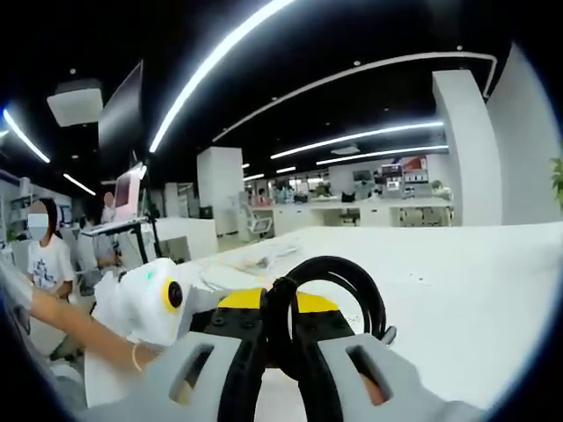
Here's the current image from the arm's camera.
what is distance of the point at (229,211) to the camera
4.651 meters
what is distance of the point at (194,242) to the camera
2.022 meters
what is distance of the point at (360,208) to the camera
2.211 meters
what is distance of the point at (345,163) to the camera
4.804 meters
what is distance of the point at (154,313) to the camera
0.113 meters
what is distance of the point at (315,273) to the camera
0.130 meters
